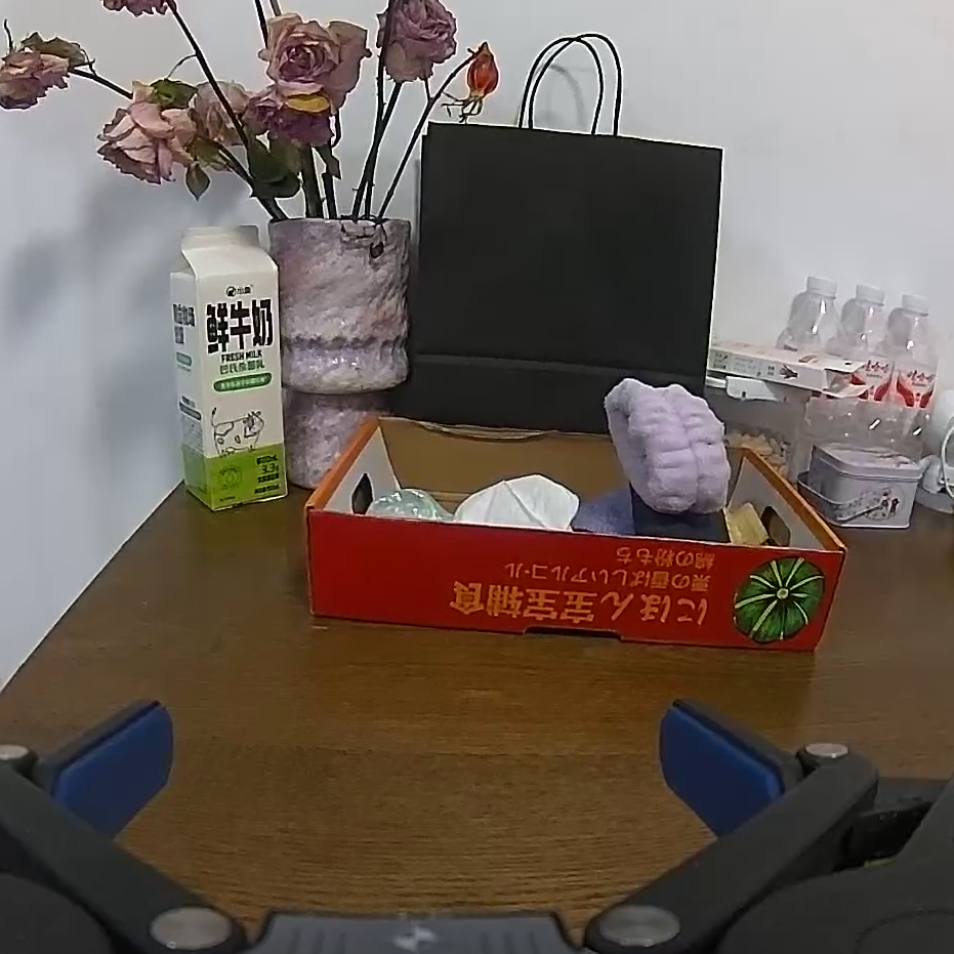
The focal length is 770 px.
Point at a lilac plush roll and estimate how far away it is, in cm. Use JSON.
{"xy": [668, 447], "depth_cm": 42.4}
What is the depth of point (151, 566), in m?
0.529
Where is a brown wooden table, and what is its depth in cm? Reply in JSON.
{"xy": [422, 716], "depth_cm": 37.9}
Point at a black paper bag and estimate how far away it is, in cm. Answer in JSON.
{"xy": [566, 276], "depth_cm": 61.1}
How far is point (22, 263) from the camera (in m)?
0.726
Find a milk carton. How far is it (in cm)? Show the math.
Position in the image: (230, 383)
Edges: (220, 228), (237, 505)
Size in pixels = √((237 - 220)² + (505 - 228)²) = 278 px
Actual size ≈ 23.5 cm
Depth = focal length · actual size / size in pixels = 770 · 23.5 / 278 = 65.1 cm
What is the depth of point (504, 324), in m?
0.630
